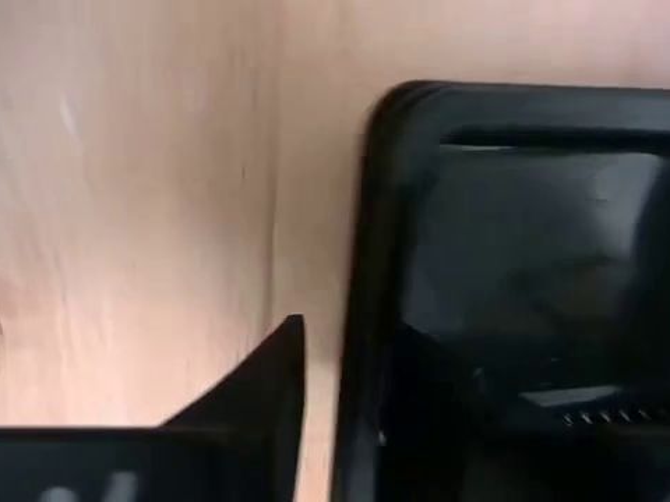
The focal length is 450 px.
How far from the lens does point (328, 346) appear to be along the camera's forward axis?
0.478 feet

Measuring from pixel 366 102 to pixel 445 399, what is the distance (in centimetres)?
7.8

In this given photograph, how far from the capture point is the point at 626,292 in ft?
0.467

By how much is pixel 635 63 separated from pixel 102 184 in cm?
14.5

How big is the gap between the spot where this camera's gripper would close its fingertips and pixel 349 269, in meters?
0.029

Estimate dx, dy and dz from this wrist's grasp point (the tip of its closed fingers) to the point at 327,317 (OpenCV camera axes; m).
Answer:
(-0.006, 0.002, 0.031)

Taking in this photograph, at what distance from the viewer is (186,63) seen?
10.4 cm

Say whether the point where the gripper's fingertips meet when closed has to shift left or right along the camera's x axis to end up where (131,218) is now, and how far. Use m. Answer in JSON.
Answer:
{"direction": "left", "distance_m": 0.057}

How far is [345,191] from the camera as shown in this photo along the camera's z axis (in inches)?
4.93

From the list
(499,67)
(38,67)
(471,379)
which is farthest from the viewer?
(499,67)

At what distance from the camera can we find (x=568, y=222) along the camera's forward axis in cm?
13.0

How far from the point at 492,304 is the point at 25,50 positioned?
0.449 feet

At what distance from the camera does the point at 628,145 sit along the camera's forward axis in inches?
4.79

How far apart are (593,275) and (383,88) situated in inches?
3.29

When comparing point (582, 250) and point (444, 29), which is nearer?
point (444, 29)

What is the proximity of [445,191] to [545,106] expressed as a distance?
3.0 cm

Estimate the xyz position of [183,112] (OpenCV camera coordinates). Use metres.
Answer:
(-0.037, -0.034, 0.108)

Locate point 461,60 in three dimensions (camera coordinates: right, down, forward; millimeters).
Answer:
(32, -48, 117)

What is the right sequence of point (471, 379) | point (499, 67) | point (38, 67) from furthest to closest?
1. point (499, 67)
2. point (38, 67)
3. point (471, 379)

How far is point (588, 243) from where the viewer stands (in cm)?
13.4

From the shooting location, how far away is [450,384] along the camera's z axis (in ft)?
0.235

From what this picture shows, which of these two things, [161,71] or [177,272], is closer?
[161,71]

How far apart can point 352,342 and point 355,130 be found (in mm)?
57

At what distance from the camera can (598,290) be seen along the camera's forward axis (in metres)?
0.141

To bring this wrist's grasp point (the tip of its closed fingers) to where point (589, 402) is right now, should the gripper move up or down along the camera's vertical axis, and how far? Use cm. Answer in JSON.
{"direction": "down", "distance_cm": 3.1}

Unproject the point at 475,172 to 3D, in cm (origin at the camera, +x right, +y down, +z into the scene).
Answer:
(3.6, -2.0, 12.0)
